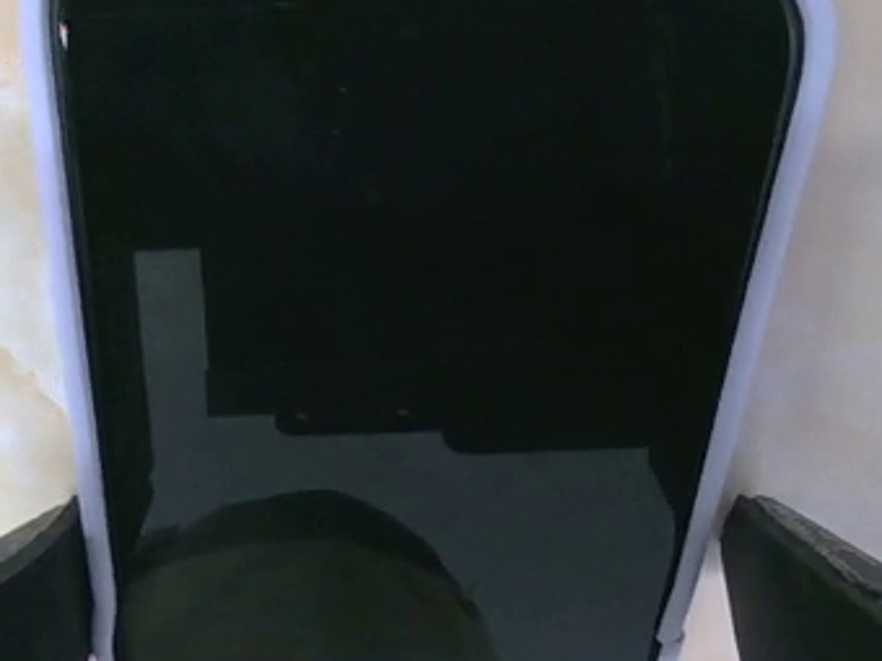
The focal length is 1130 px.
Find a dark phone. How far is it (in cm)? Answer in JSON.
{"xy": [421, 120], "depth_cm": 11.4}
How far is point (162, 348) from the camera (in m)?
0.13
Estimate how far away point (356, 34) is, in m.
0.11
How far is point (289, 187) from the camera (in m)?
0.12
